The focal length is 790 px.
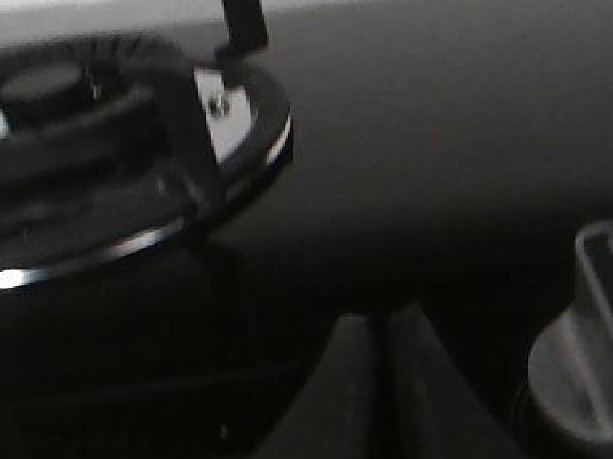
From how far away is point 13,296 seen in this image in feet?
0.92

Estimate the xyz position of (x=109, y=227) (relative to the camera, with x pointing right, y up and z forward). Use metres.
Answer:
(-0.070, 0.001, 0.293)

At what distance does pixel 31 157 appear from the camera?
0.31m

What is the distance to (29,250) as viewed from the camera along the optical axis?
288 millimetres

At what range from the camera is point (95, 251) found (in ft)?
0.94

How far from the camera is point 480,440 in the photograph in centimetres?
8.2

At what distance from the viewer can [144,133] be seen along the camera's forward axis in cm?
32.0

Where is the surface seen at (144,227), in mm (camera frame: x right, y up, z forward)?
(-57, 1, 292)

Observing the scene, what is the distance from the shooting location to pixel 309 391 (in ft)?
0.30

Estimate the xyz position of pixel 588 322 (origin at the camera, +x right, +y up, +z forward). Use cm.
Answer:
(5.4, -1.8, 15.0)

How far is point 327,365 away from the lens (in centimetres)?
9.7

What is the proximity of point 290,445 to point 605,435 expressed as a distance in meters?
0.09

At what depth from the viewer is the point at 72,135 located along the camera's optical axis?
307 millimetres
